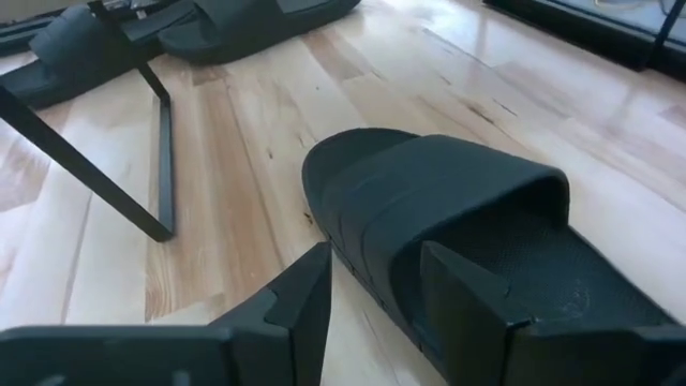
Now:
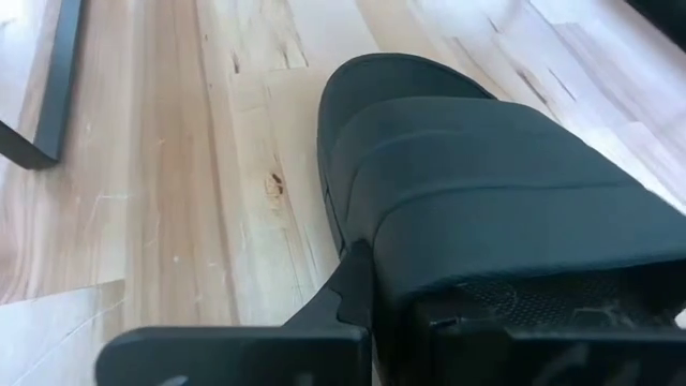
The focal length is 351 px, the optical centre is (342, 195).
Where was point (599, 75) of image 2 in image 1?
[534, 93]
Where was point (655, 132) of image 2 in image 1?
[584, 121]
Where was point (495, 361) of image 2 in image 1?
on the gripper
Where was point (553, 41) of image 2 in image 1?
[494, 79]
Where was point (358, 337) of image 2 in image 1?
on the gripper
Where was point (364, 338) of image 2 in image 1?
on the gripper
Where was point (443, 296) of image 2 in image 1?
on the gripper
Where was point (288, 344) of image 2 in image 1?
on the gripper
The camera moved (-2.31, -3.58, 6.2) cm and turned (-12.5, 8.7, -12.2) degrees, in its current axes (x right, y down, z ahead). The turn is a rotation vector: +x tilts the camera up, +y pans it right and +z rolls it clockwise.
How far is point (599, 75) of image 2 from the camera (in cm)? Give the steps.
Same point in image 1: (534, 93)
Lens distortion: small
With the camera's turn undone = (534, 93) rotated by (12.5, -8.7, 12.2) degrees = (506, 54)
Shift in x = 506 - 599 = -93 px
Pixels from centre = 506 - 342 = 164 px
Depth = (focal length * move right - pixels from centre * move ahead) / shift = (351 * (-2.31) - 164 * 6.2) / (-93) = (-810.81 - 1016.8) / (-93) = -1827.61 / (-93) = 19.7 cm
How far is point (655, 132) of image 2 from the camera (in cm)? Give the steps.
Same point in image 1: (584, 121)
Lens distortion: small
With the camera's turn undone = (584, 121) rotated by (12.5, -8.7, 12.2) degrees = (540, 94)
Shift in x = 540 - 655 = -115 px
Pixels from centre = 540 - 342 = 198 px
Depth = (focal length * move right - pixels from centre * move ahead) / shift = (351 * (-2.31) - 198 * 6.2) / (-115) = (-810.81 - 1227.6) / (-115) = -2038.41 / (-115) = 17.7 cm
